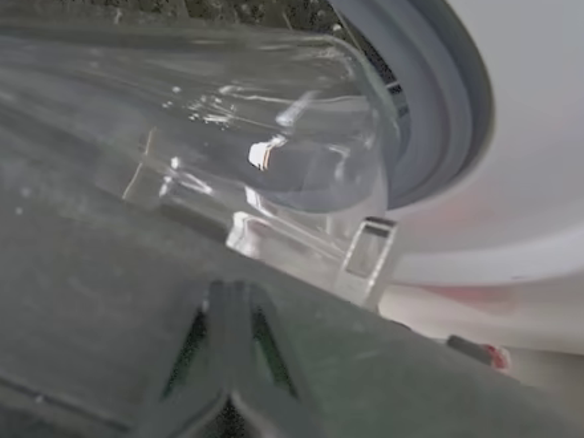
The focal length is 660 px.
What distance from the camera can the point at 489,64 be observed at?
0.799 feet

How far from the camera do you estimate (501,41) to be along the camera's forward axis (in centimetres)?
22.9

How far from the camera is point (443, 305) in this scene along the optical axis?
21.37 inches

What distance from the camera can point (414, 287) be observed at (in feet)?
1.689

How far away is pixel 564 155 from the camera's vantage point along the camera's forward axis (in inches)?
11.48

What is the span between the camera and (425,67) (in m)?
0.248

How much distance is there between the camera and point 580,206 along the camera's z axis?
0.331 meters

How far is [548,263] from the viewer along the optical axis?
1.265 feet
